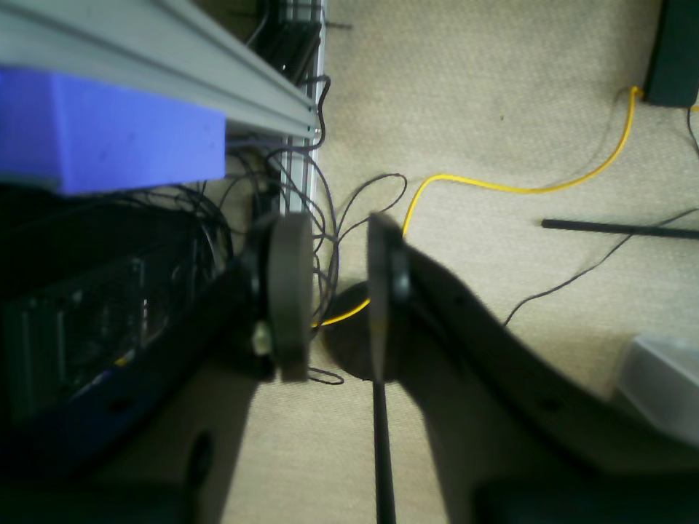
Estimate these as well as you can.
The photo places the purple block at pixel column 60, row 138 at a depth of 0.130 m.
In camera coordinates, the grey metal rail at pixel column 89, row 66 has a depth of 0.152 m.
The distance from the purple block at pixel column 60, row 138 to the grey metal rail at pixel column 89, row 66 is 0.041 m.
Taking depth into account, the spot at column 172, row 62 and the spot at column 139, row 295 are 0.450 m apart.
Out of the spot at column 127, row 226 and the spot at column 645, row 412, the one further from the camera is the spot at column 645, row 412.
